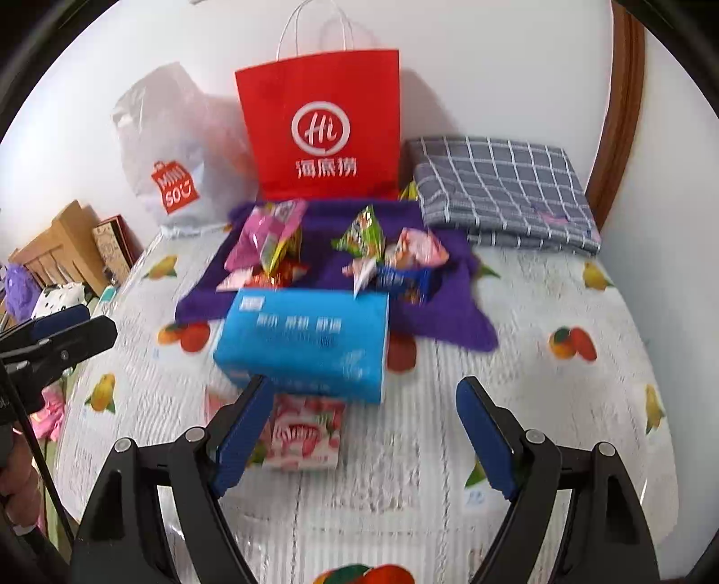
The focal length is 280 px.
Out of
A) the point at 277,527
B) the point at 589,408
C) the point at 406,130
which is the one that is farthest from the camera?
the point at 406,130

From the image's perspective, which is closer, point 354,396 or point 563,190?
point 354,396

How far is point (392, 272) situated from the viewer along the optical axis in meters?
0.309

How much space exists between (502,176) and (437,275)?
266 millimetres

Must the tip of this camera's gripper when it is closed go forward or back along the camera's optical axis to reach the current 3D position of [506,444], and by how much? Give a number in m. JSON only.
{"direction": "back", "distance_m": 0.062}

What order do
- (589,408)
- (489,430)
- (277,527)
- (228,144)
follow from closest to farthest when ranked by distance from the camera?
(489,430) → (277,527) → (589,408) → (228,144)

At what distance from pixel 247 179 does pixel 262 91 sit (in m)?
0.170

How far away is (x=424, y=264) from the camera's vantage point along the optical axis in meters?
0.308

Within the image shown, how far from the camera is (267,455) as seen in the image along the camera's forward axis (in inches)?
7.97

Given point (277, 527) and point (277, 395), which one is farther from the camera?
point (277, 395)

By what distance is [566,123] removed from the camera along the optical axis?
35.6cm

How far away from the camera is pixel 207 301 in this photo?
300mm

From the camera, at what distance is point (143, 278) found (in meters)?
0.374

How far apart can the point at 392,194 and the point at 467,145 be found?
0.185m

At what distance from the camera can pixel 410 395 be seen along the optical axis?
0.252 m

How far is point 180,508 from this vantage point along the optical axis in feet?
0.134

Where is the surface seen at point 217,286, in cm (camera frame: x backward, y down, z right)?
(-32.4, -2.4, -19.4)

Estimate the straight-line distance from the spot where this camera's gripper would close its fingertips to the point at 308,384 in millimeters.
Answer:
115

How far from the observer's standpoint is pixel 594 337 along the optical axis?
0.273 meters

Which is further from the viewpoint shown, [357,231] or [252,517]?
[357,231]

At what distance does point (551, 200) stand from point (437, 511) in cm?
50.1

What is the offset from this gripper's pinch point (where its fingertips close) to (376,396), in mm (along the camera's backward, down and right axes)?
(-103, 43, 9)

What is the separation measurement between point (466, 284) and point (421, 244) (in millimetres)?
72

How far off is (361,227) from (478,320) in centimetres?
17.7

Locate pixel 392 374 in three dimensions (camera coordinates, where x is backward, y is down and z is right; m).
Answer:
(-0.268, 0.068, 0.026)

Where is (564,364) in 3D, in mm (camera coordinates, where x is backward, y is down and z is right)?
(-255, 68, 230)

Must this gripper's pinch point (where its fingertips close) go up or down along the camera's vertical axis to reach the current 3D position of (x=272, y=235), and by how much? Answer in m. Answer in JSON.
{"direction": "up", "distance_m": 0.118}
